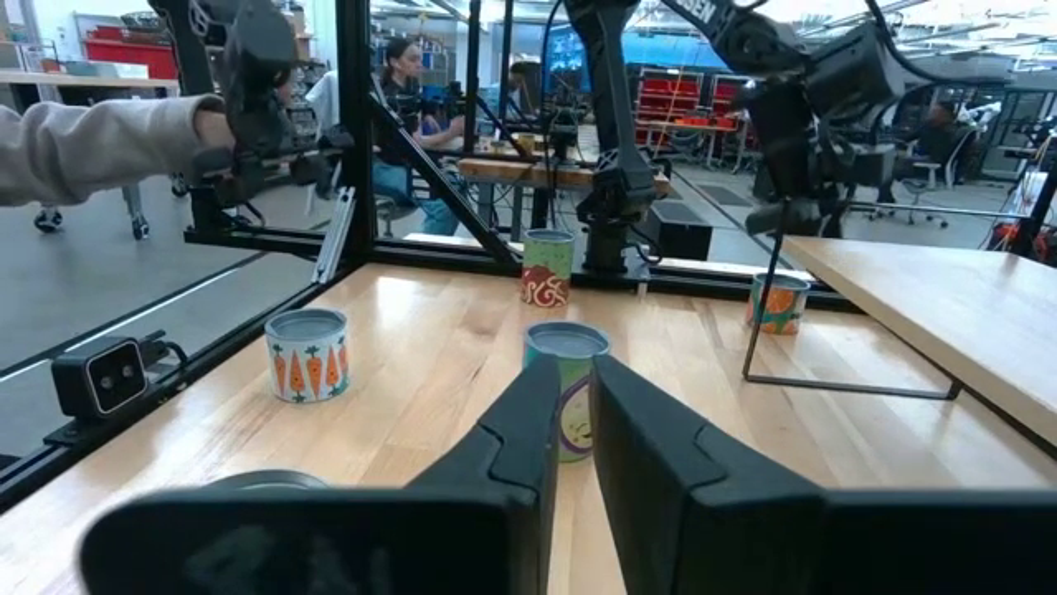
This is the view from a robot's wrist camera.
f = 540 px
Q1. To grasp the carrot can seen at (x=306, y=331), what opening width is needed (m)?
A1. Roughly 0.057 m.

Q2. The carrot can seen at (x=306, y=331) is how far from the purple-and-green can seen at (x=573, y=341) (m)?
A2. Roughly 0.222 m.

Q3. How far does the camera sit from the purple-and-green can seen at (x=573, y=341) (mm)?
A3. Roughly 389 mm.

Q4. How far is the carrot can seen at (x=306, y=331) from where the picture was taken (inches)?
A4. Roughly 17.3 in.

